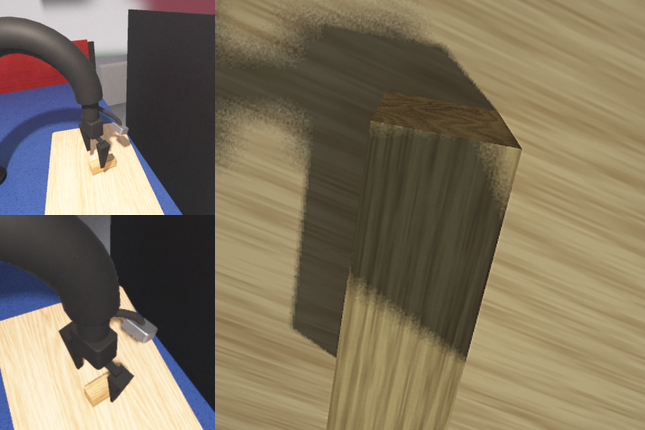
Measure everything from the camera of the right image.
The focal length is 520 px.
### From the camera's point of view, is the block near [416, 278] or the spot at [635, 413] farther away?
the spot at [635, 413]

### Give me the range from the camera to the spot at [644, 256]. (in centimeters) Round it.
16 cm

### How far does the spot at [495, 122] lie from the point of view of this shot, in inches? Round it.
5 in

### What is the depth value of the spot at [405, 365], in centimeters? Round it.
13 cm

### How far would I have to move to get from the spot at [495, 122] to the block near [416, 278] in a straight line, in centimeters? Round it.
4 cm

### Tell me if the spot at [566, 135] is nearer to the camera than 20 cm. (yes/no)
yes

